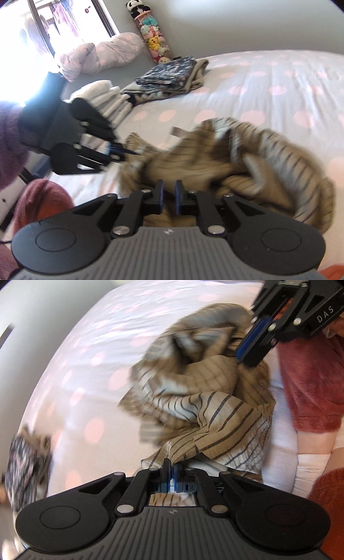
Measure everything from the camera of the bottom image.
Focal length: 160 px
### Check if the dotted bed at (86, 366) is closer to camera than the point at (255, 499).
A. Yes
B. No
B.

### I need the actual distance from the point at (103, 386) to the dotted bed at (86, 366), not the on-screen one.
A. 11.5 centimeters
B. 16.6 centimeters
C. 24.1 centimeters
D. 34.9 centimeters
B.

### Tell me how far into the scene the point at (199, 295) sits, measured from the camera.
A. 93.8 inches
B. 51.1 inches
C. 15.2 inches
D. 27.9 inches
C.

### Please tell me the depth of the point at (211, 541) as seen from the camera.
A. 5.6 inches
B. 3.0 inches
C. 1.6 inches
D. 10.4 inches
C.

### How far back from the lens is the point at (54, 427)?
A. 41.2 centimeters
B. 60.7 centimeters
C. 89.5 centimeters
A.

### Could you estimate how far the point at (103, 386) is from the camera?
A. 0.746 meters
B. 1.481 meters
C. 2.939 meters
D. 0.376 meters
D.

